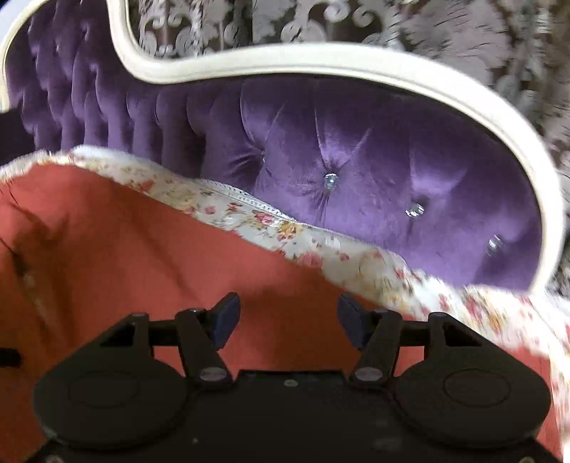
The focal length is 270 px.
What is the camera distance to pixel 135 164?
361 mm

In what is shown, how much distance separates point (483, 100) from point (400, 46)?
0.13 metres

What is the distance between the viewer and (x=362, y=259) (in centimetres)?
25.1

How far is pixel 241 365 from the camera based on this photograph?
0.16 metres

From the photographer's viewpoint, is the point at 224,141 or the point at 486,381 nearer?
the point at 486,381

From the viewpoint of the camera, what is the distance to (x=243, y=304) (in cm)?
19.7

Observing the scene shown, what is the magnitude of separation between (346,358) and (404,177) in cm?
16.4

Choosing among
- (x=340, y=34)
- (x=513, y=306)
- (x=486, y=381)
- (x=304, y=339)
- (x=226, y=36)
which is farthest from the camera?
(x=226, y=36)

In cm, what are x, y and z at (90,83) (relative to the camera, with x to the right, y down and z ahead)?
(-41.7, -31.2, 36.0)

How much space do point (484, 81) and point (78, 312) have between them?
1.439 ft

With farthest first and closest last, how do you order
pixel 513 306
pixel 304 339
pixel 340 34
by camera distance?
pixel 340 34 → pixel 513 306 → pixel 304 339

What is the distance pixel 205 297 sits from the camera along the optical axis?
0.20 meters

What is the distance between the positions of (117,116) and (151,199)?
0.24 metres

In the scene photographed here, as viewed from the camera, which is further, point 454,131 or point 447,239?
point 447,239

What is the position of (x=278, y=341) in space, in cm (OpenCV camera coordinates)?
(-1.0, 7.5, 17.7)

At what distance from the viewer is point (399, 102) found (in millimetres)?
211

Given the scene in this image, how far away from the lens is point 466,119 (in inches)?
7.64

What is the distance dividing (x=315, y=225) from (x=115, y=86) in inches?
17.77

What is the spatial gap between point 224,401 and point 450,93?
11.04 inches

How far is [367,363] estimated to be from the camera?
60 millimetres

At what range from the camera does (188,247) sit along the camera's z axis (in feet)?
0.77

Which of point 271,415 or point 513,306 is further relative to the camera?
point 513,306

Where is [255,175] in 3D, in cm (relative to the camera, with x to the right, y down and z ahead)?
(-4.0, -6.5, 28.8)
